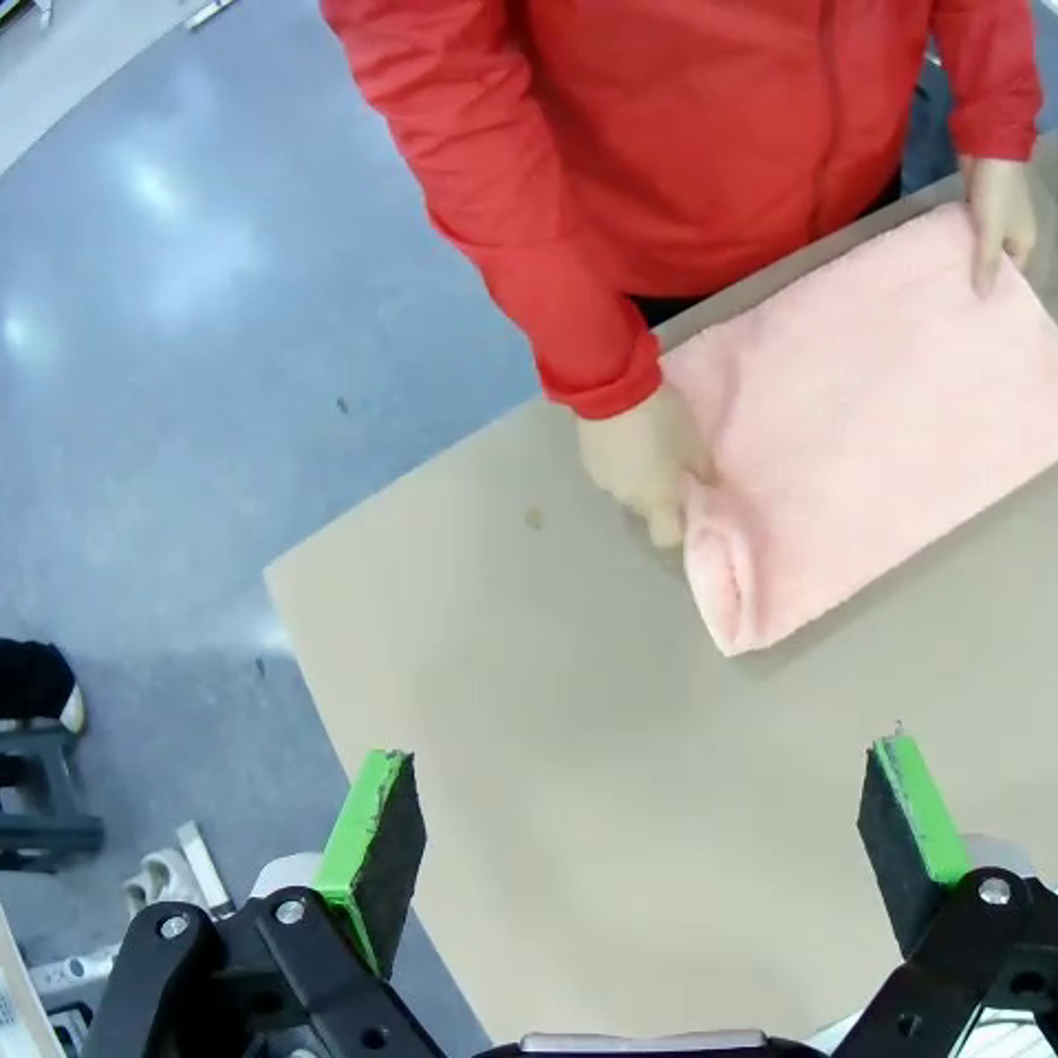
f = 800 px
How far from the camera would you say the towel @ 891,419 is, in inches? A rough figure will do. Roughly 26 inches
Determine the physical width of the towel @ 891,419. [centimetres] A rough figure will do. Roughly 26 centimetres
